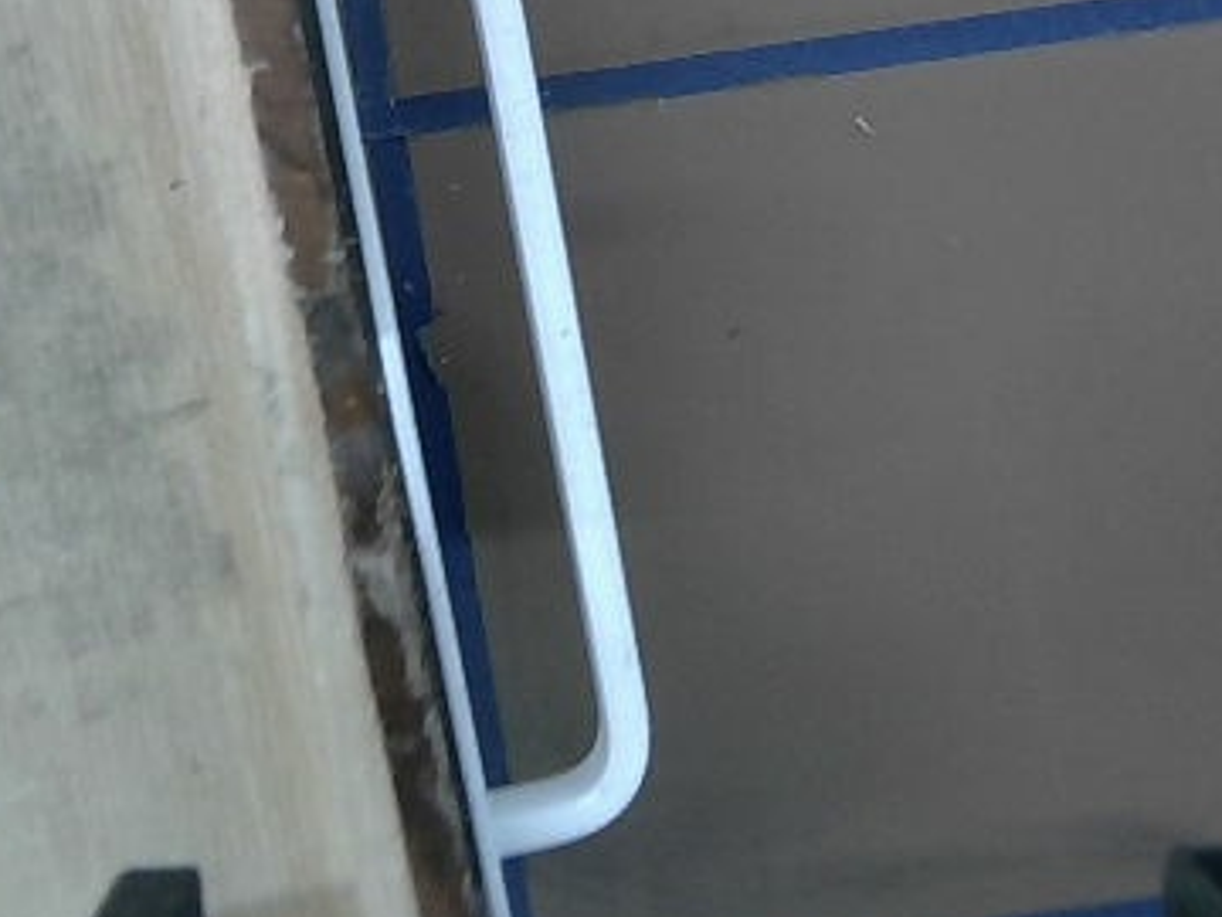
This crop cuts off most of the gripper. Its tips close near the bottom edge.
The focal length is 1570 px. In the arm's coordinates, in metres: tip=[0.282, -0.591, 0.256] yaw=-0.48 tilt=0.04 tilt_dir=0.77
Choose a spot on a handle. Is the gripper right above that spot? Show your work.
Handle: at (571, 382)
Spot straight below the gripper: (618, 606)
Error right in the image ≈ -0.007 m
Error up in the image ≈ 0.040 m
Image right, in the arm's axes = (cos(yaw), sin(yaw)) = (cos(-0.48), sin(-0.48)) = (0.887, -0.462)
Image up, in the arm's axes = (-sin(yaw), cos(yaw)) = (0.462, 0.887)
Move = error right · image right + error up · image up = -0.007 · (0.887, -0.462) + 0.040 · (0.462, 0.887) = (0.012, 0.039) m
Goal = tip + move = (0.282, -0.591) + (0.012, 0.039) = (0.294, -0.552) m
Distance to move = √(0.012² + 0.039²) = 0.041 m
Lined up (within 0.02 m)? 0.041 ≥ 0.02, so no
